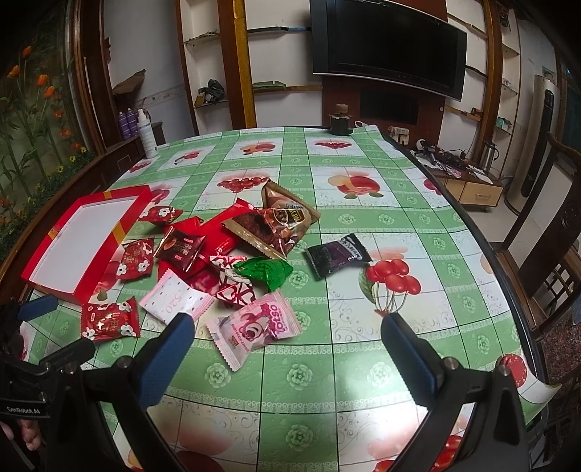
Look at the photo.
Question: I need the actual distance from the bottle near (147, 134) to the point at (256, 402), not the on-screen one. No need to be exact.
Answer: 75 centimetres

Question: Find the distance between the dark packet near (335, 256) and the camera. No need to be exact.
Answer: 23 centimetres

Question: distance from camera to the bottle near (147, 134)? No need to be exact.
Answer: 53 centimetres

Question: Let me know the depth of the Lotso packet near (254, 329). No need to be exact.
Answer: 17 centimetres

